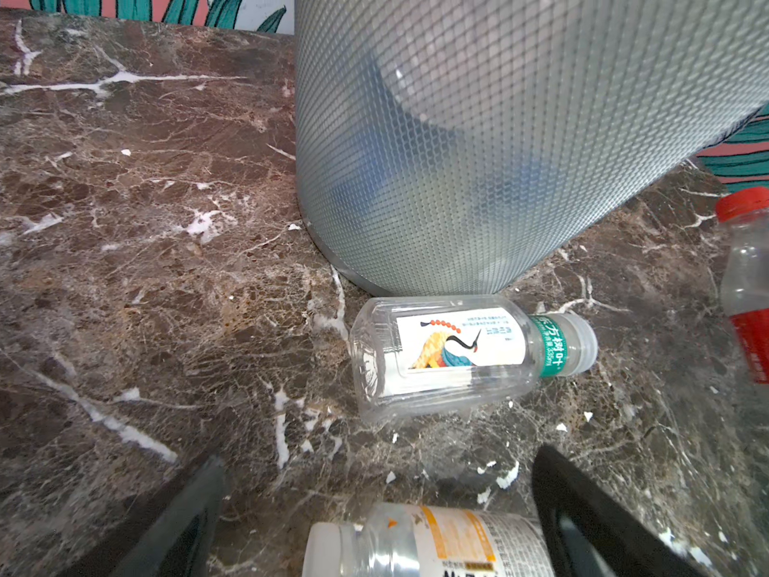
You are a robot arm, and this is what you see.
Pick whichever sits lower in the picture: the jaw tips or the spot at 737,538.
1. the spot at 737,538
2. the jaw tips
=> 1
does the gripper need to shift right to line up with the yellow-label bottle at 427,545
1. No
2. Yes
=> 2
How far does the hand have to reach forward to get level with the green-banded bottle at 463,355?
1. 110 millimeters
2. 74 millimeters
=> 2
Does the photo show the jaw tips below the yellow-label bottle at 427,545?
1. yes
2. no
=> 2
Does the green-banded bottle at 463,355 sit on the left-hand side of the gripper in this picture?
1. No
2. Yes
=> 1
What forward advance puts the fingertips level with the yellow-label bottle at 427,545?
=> 12 millimeters
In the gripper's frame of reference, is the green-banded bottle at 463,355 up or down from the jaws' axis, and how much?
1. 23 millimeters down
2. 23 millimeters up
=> 1
